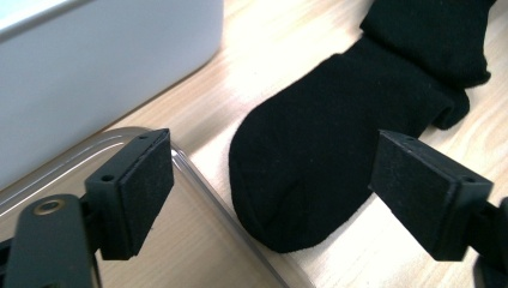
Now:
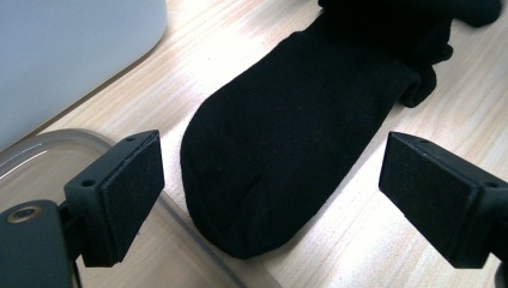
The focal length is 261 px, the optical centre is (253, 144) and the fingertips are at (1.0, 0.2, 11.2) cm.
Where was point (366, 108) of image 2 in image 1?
[399, 128]
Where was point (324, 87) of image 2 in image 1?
[360, 105]
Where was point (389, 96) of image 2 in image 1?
[423, 118]
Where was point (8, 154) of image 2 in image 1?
[77, 149]
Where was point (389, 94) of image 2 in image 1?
[423, 116]
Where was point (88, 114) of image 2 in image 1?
[149, 115]
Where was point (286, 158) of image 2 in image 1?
[322, 168]
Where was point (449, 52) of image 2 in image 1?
[486, 76]
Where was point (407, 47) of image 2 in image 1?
[442, 73]
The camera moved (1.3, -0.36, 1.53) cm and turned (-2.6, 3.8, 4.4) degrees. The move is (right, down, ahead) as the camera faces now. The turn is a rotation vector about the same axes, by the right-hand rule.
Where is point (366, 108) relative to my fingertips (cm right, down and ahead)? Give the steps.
In image 1: (399, 128)
Lens distortion: small
Corrected for the turn = (399, 128) rotated by (2.6, -3.8, -4.4) degrees = (376, 107)
Shift in x = 376 - 366 = 10 px
Pixels from centre = 376 - 253 = 123 px
Depth = (focal length · move right - pixels from centre · move ahead) / shift = (261 · 1.3 - 123 · 1.53) / 10 = (339.3 - 188.19) / 10 = 151.11 / 10 = 15.1 cm
Right of the camera = (x - centre x) · depth / focal length = (366 - 253) · 15.1 / 261 = 6.5 cm
Down from the camera = (y - centre y) · depth / focal length = (108 - 144) · 15.1 / 261 = -2.1 cm
Offset = (right, down, depth) - fingertips = (6.5, -2.1, 15.1) - (1.0, 0.2, 11.2) = (5.5, -2.3, 3.9) cm
Between the fingers? no
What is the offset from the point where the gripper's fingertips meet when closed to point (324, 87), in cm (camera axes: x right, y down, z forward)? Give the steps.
In image 1: (360, 105)
Lens distortion: small
Corrected for the turn = (360, 105) rotated by (2.6, -3.8, -4.4) degrees = (337, 87)
Shift in x = 337 - 324 = 13 px
Pixels from centre = 337 - 253 = 84 px
Depth = (focal length · move right - pixels from centre · move ahead) / shift = (261 · 1.3 - 84 · 1.53) / 13 = (339.3 - 128.52) / 13 = 210.78 / 13 = 16.2 cm
Right of the camera = (x - centre x) · depth / focal length = (324 - 253) · 16.2 / 261 = 4.4 cm
Down from the camera = (y - centre y) · depth / focal length = (87 - 144) · 16.2 / 261 = -3.5 cm
Offset = (right, down, depth) - fingertips = (4.4, -3.5, 16.2) - (1.0, 0.2, 11.2) = (3.4, -3.7, 5.0) cm
Between the fingers? no
